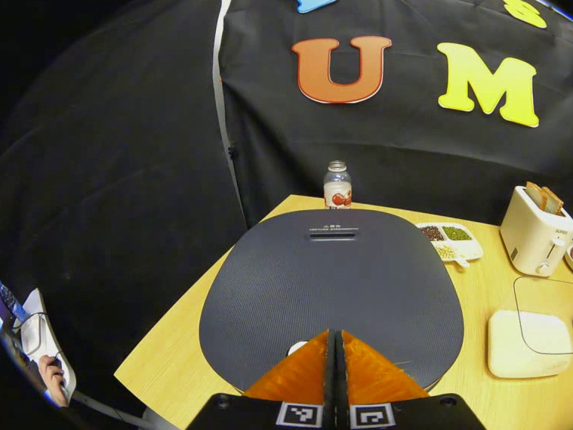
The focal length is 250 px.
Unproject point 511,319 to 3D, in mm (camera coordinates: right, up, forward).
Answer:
(324, -172, 206)

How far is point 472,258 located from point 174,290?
3.114 feet

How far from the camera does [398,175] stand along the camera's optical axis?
0.629 m

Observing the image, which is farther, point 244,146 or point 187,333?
point 244,146

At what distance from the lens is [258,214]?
92.9 cm

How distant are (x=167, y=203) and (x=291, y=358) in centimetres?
75.9

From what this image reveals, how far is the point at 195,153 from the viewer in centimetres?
75.0

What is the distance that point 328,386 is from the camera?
0.241ft

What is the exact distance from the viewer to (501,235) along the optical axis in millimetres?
413

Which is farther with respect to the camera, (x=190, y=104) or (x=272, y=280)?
(x=190, y=104)

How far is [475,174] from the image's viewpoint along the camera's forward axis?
51.8 cm

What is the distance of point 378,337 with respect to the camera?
0.122 m

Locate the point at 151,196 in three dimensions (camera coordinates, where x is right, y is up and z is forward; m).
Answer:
(-0.440, 0.079, 0.686)

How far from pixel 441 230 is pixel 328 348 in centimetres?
51.2

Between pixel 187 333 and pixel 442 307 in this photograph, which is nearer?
pixel 442 307

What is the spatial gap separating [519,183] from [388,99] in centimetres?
47.6

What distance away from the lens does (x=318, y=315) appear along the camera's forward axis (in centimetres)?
14.6

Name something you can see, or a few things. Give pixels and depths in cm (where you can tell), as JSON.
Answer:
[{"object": "small pale button", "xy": [297, 346]}, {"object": "rice cooker", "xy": [331, 293], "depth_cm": 16.0}]
